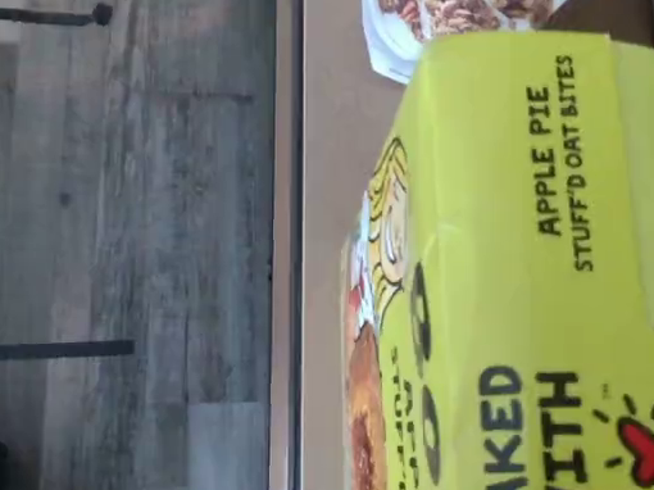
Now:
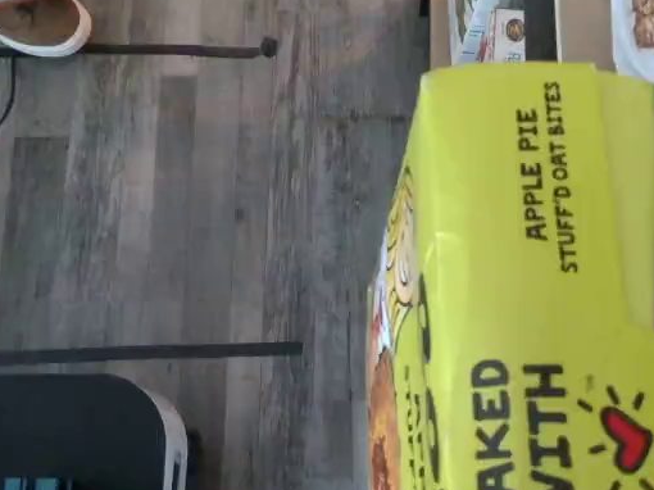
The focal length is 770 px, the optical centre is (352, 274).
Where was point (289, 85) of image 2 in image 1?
[124, 57]
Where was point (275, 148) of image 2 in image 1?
[107, 126]
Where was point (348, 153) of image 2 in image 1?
[189, 134]
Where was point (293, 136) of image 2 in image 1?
[127, 114]
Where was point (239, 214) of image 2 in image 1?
[64, 199]
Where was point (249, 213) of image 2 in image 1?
[76, 198]
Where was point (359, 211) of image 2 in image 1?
[202, 197]
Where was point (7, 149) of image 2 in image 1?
out of view
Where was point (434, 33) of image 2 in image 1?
[281, 8]
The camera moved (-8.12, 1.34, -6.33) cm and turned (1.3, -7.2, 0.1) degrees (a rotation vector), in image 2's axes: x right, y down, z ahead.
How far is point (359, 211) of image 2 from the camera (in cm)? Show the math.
Same point in image 1: (202, 197)
Lens distortion: small
Corrected for the turn = (202, 197) rotated by (-1.3, 7.2, -0.1) degrees = (301, 216)
Shift in x = 301 - 359 = -58 px
Pixels from centre = 301 - 352 = -51 px
Depth = (focal length × move right - pixels from centre × move ahead) / shift = (770 × (-8.12) - (-51) × (-6.33)) / (-58) = (-6252.4 - 322.83) / (-58) = -6575.23 / (-58) = 113.4 cm
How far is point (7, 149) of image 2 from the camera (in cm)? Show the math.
Same point in image 1: out of view, so can't triangulate
Depth ≈ 115.2 cm
